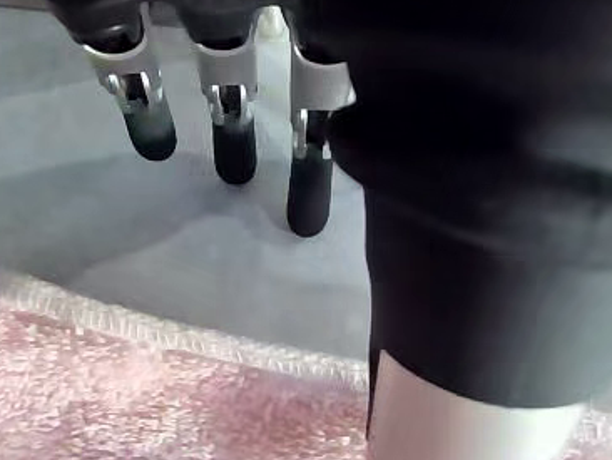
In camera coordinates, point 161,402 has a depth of 6.0 inches.
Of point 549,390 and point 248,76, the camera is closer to point 549,390.
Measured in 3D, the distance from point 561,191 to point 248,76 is 4.4 inches.
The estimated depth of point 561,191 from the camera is 1.9 inches.
